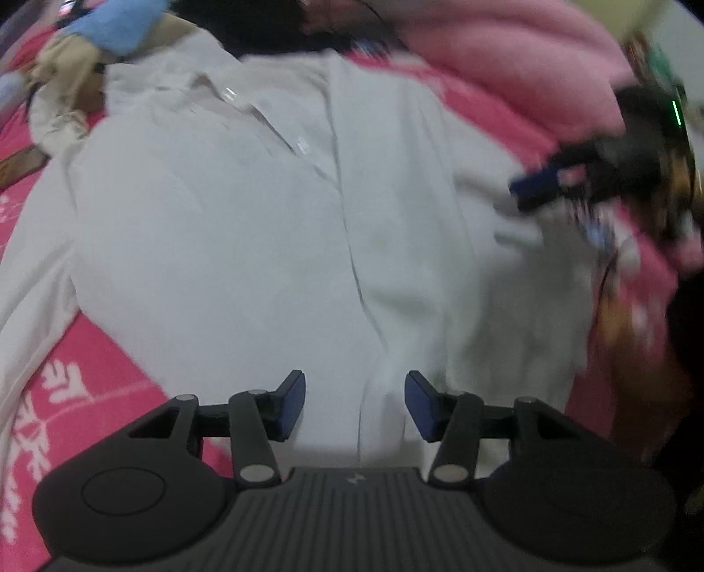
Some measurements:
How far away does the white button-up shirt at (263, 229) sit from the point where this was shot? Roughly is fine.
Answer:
about 24 centimetres
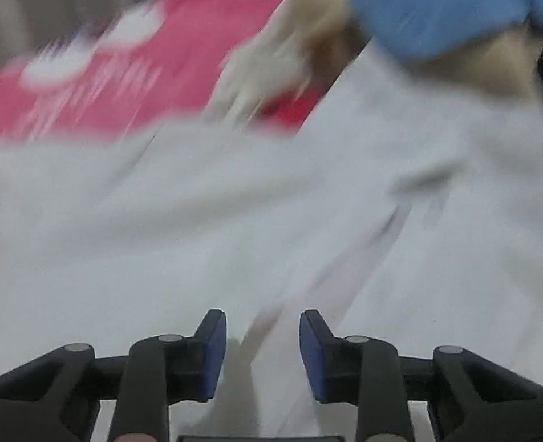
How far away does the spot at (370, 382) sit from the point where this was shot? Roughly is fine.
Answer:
about 8 centimetres
